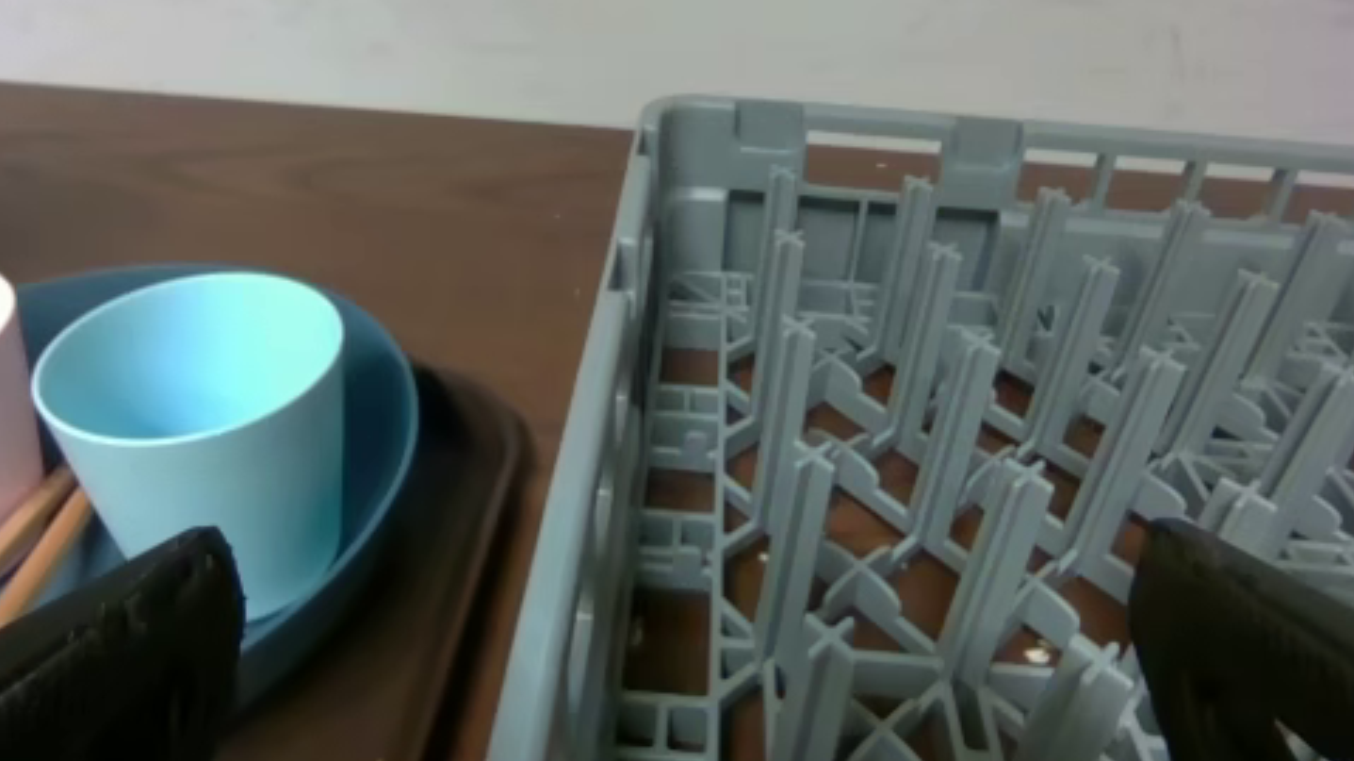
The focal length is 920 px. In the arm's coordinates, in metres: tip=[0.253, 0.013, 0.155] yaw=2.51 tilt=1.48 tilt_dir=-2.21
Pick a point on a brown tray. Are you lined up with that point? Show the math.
Brown tray: at (343, 725)
Spot straight below the gripper: below the image
Error right in the image: about -0.082 m
Error up in the image: about 0.088 m
Image right, in the arm's axes = (cos(yaw), sin(yaw)) = (cos(2.51), sin(2.51)) = (-0.807, 0.590)
Image up, in the arm's axes = (-sin(yaw), cos(yaw)) = (-0.590, -0.807)
Move = error right * image right + error up * image up = -0.082 * (-0.807, 0.590) + 0.088 * (-0.590, -0.807) = (0.014, -0.119) m
Goal = tip + move = (0.253, 0.013) + (0.014, -0.119) = (0.267, -0.106) m
Distance to move = sqrt(0.014^2 + (-0.119)^2) = 0.120 m
Lined up (within 0.02 m)? 0.120 >= 0.02, so no
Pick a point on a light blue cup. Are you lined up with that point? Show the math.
Light blue cup: at (185, 383)
Spot straight below the gripper: below the image
Error right in the image: about -0.144 m
Error up in the image: about 0.160 m
Image right, in the arm's axes = (cos(yaw), sin(yaw)) = (cos(2.51), sin(2.51)) = (-0.807, 0.590)
Image up, in the arm's axes = (-sin(yaw), cos(yaw)) = (-0.590, -0.807)
Move = error right * image right + error up * image up = -0.144 * (-0.807, 0.590) + 0.160 * (-0.590, -0.807) = (0.022, -0.214) m
Goal = tip + move = (0.253, 0.013) + (0.022, -0.214) = (0.275, -0.201) m
Distance to move = sqrt(0.022^2 + (-0.214)^2) = 0.215 m
Lined up (within 0.02 m)? 0.215 >= 0.02, so no
